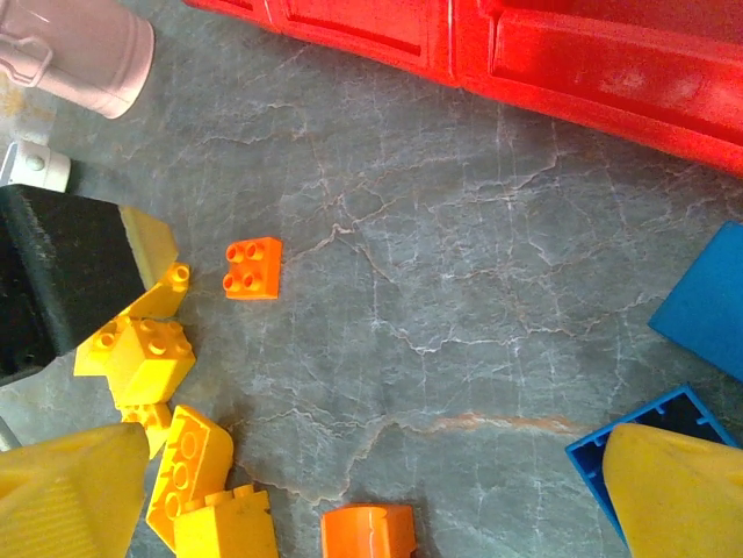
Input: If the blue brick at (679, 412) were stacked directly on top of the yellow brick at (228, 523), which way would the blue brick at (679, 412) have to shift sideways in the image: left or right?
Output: left
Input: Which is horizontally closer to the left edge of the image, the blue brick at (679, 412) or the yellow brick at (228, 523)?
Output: the yellow brick
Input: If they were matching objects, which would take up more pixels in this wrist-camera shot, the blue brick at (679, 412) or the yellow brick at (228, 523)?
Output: the blue brick
